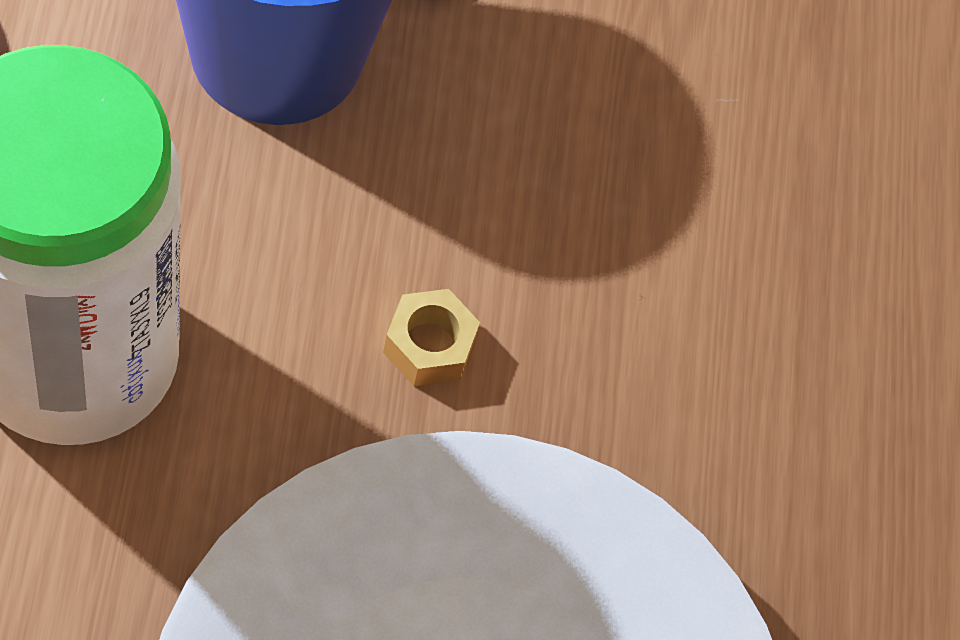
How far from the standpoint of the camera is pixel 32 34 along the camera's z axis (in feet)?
2.40

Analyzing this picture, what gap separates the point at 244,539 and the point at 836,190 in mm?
239

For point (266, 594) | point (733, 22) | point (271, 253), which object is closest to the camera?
point (266, 594)

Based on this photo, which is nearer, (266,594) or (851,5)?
(266,594)

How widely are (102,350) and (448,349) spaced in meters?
0.12

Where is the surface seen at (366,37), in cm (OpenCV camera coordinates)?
(-3.5, -8.8, 69.3)

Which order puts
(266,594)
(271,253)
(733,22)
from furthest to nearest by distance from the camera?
1. (733,22)
2. (271,253)
3. (266,594)

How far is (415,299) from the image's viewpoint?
2.273 ft

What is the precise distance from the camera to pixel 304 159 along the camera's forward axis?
725 mm

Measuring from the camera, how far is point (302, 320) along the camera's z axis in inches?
27.56

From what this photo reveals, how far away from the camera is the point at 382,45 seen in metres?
0.75

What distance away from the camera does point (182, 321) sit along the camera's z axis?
0.69 meters

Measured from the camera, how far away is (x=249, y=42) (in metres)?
0.67

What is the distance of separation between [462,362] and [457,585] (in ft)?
0.23

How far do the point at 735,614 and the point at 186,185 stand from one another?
0.22 m

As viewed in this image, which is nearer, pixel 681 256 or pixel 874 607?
pixel 874 607

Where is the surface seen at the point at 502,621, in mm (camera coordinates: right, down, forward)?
(7, 90, 661)

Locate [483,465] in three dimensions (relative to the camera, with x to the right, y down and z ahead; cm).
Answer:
(0.1, 4.4, 66.6)

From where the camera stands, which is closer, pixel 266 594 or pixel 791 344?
pixel 266 594

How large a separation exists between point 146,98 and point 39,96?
0.089ft

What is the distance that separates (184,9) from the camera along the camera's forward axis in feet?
2.25

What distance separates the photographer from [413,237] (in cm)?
71.8

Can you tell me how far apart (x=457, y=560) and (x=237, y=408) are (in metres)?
0.08
